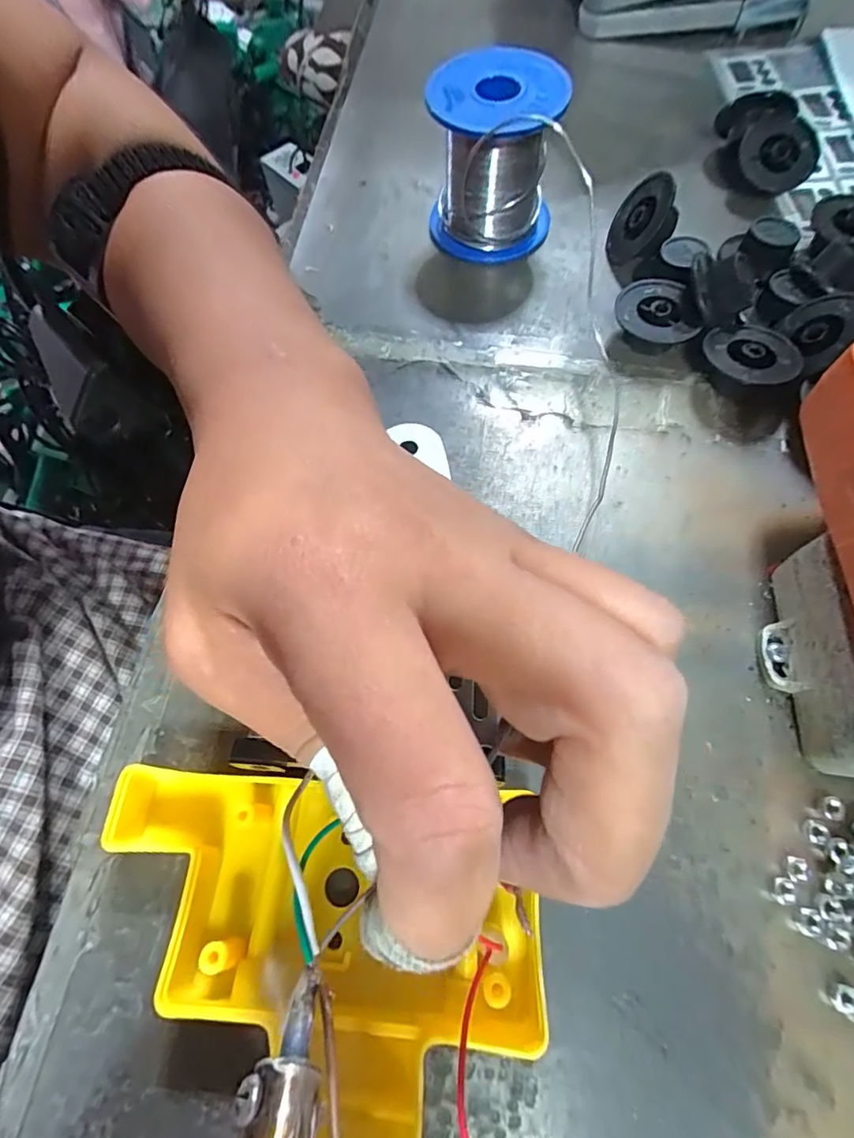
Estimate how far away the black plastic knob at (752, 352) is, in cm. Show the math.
Edge pixels: (704, 355), (802, 355)
Physical size ≈ 4.2 cm
Size in pixels = 802 - 704 = 98 px
Focal length ≈ 520 px
Distance from the camera = focal length * physical size / size in pixels = 520 * 4.2 / 98 = 22.3 cm
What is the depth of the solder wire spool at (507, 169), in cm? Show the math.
Edge pixels: (506, 47), (467, 262)
Physical size ≈ 10.5 cm
Size in pixels = sqrt((506 - 467)^2 + (262 - 47)^2) = 219 px
Distance from the camera = focal length * physical size / size in pixels = 520 * 10.5 / 219 = 24.9 cm
